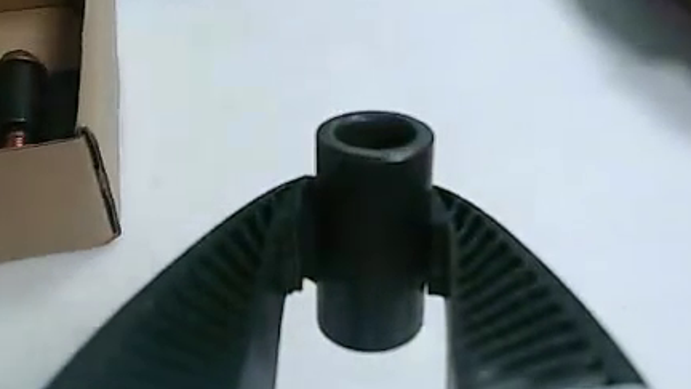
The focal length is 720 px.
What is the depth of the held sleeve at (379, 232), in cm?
12.6
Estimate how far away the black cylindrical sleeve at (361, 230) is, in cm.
12.2
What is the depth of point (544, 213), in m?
0.264
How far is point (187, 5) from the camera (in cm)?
34.6
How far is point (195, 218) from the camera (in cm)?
25.5
